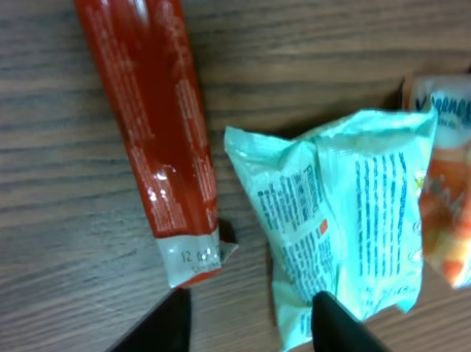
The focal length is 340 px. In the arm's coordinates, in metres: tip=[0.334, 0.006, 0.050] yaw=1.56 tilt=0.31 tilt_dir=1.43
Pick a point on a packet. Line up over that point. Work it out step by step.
Packet: pixel (332, 181)
Going straight down, the gripper lands at: (221, 230)
Offset right in the image ≈ 0.038 m
Offset up in the image ≈ 0.021 m
Image right, in the arm's axes = (cos(yaw), sin(yaw)) = (cos(1.56), sin(1.56)) = (0.011, 1.000)
Image up, in the arm's axes = (-sin(yaw), cos(yaw)) = (-1.000, 0.011)
Move = offset right × image right + offset up × image up = 0.038 × (0.011, 1.000) + 0.021 × (-1.000, 0.011) = (-0.021, 0.038) m
Target = tip + move = (0.334, 0.006) + (-0.021, 0.038) = (0.313, 0.044) m
Distance to move = √((-0.021)² + 0.038²) = 0.043 m
Lined up already (within 0.02 m)? 0.043 ≥ 0.02, so no
